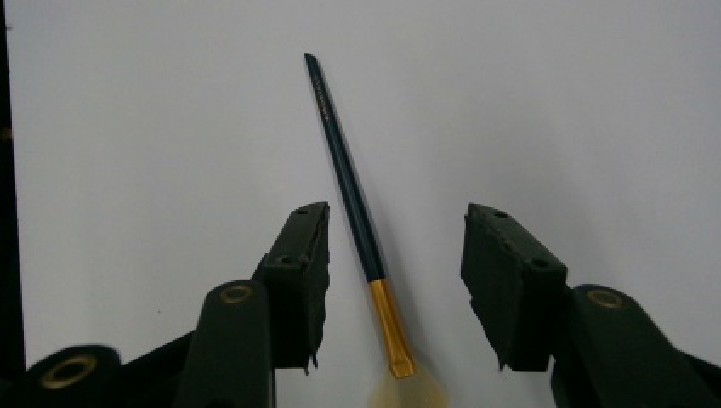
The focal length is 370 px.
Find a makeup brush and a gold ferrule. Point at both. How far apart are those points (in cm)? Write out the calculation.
Makeup brush: pixel (408, 388), depth ~ 13.6 cm
Gold ferrule: pixel (402, 364), depth ~ 13.6 cm
Gap in the image plane ~ 0.9 cm
Depth gap = 13.6 - 13.6 = 0.0 cm
Total distance = sqrt(gap in the image plane**2 + depth gap**2) = sqrt(0.9**2 + 0.0**2) = 0.9 cm
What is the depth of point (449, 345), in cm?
14.3
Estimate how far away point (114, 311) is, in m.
0.149
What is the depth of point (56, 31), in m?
0.186
